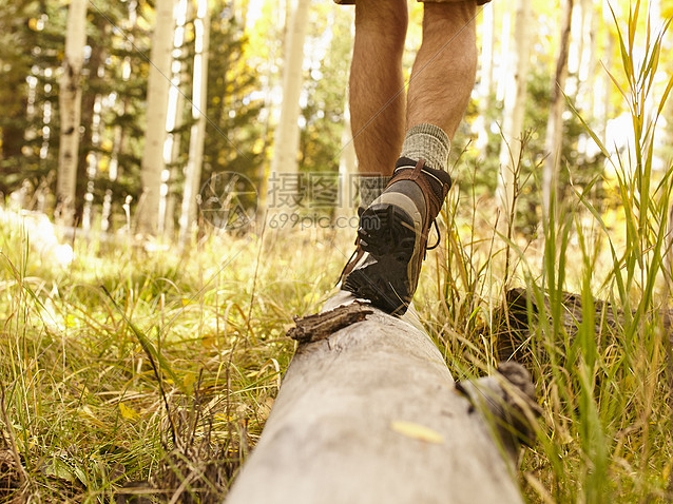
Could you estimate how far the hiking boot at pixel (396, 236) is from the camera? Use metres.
It's roughly 1.05 m from the lens.
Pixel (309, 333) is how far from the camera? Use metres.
Pixel (309, 333) sits about 0.92 m away.
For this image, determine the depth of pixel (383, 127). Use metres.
Somewhere near 1.41 m.
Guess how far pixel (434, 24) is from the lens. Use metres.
About 1.29 m from the camera.
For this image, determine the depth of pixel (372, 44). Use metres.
It's about 1.38 m away.
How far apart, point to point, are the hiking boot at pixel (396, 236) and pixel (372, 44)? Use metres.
Just about 0.52 m.
